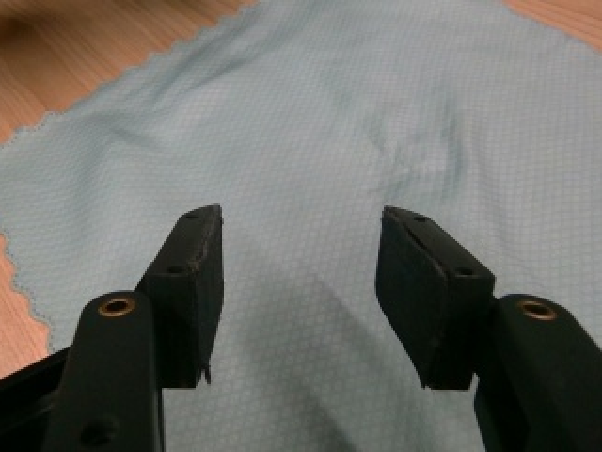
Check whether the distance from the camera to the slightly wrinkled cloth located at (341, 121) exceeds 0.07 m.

yes

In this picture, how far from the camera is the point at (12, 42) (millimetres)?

about 198 mm

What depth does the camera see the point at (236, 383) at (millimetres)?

about 112 mm

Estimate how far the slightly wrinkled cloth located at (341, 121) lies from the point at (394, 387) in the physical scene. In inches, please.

about 4.0 in

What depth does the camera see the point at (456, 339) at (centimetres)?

about 7.4 cm

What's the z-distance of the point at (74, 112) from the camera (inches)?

about 6.7 in

